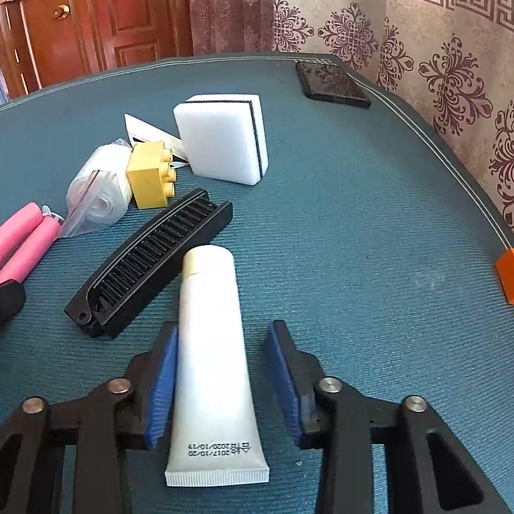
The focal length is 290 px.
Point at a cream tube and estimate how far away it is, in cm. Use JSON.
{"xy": [212, 361], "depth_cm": 10.1}
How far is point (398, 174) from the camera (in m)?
0.20
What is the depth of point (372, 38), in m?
0.34
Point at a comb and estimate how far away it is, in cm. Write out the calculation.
Position in the image: (150, 264)
Edges: (128, 238), (171, 281)
Span in pixels = sqrt((171 - 128)^2 + (281 - 238)^2) = 61 px
Actual span: about 3.1 cm
Distance = focal length * actual span / span in pixels = 290 * 3.1 / 61 = 14.7 cm
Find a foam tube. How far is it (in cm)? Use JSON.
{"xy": [1, 255], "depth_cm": 13.3}
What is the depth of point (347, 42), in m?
0.40
